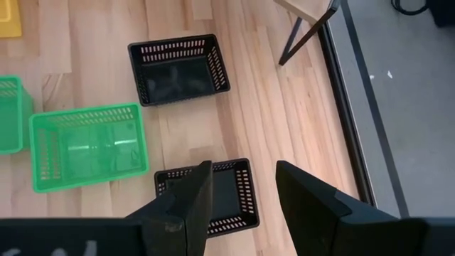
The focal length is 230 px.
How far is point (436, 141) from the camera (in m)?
1.710
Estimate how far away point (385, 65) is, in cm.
173.0
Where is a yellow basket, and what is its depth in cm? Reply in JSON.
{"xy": [11, 20], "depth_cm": 35.9}
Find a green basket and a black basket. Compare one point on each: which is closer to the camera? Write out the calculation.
Green basket: at (89, 148), depth ≈ 38.4 cm
Black basket: at (179, 70), depth ≈ 45.0 cm
Comparison: 38.4 < 45.0
Closer to the camera: green basket
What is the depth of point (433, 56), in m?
1.855
